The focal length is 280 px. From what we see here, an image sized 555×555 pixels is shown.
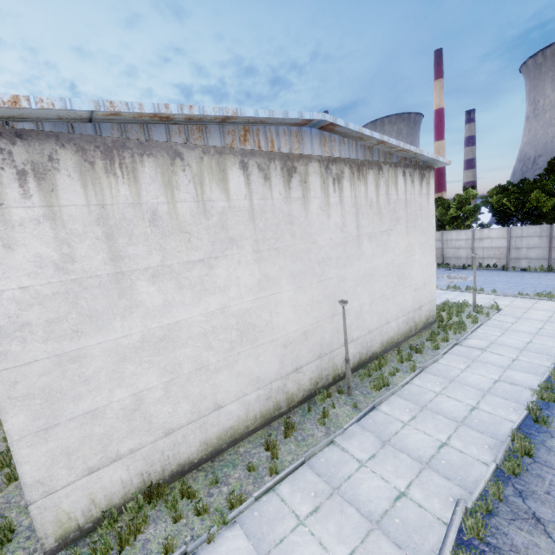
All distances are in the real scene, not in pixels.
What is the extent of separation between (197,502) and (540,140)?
109088mm

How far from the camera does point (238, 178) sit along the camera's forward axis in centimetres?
729

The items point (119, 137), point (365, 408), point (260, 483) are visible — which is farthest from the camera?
point (365, 408)

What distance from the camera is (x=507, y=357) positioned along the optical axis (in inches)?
421

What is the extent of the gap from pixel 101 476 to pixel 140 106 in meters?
7.59

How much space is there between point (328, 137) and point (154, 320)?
7.68 m

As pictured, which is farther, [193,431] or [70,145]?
[193,431]

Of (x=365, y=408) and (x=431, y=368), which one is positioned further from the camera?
(x=431, y=368)

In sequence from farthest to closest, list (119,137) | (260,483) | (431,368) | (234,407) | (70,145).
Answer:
(431,368), (234,407), (260,483), (119,137), (70,145)

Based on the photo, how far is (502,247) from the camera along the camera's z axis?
25.4 metres

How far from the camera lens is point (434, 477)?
6.21 meters

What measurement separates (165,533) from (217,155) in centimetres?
839

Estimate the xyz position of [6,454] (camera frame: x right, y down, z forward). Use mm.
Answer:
(-7843, 5132, 8031)

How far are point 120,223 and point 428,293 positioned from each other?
13.9 m

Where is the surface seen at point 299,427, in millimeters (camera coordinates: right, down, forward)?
(657, 4447, 8250)

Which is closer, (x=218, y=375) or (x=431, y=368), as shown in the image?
(x=218, y=375)

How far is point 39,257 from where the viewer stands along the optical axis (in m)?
5.04

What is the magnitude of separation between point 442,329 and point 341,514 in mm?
10766

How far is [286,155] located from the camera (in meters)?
8.18

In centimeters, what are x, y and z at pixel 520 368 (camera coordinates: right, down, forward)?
(866, 326, 988)

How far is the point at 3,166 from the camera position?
4684mm

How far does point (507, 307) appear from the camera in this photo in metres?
15.9

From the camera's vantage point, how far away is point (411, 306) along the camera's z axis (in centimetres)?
1315
